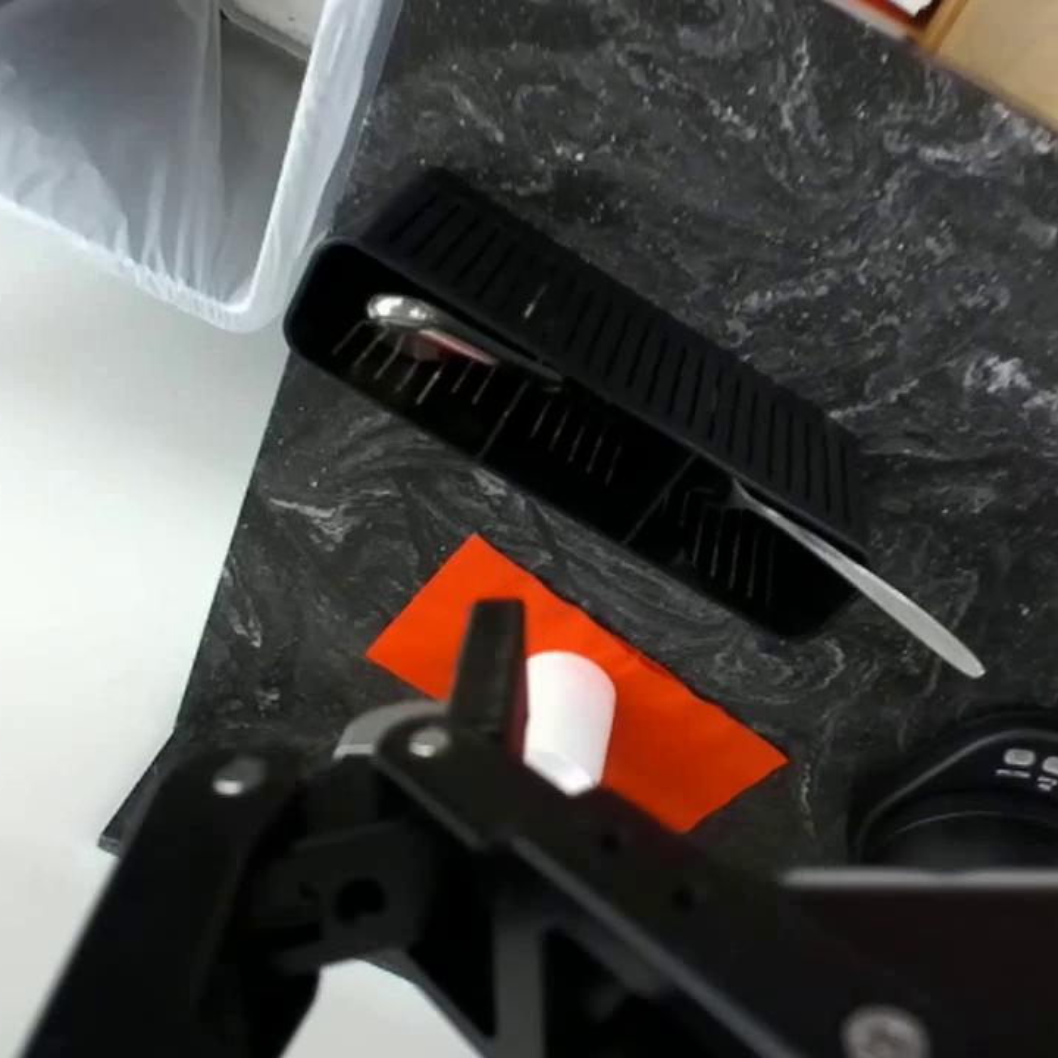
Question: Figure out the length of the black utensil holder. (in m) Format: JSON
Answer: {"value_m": 0.250}

